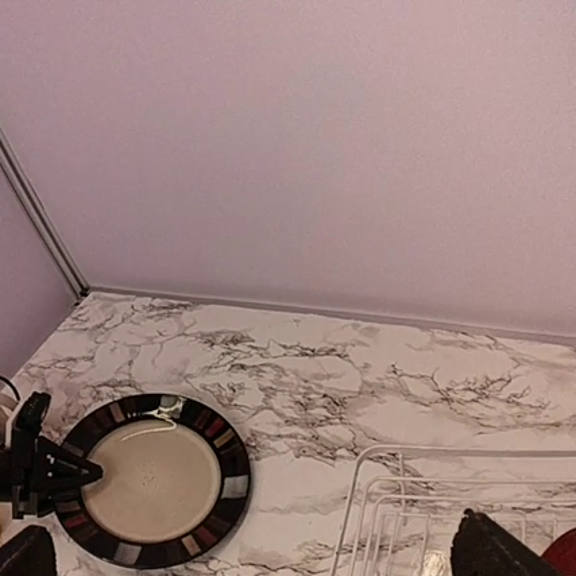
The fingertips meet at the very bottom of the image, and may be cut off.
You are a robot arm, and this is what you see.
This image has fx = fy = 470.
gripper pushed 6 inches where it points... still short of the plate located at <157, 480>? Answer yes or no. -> yes
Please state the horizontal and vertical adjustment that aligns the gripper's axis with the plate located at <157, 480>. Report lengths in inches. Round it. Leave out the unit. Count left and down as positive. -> 4, 12
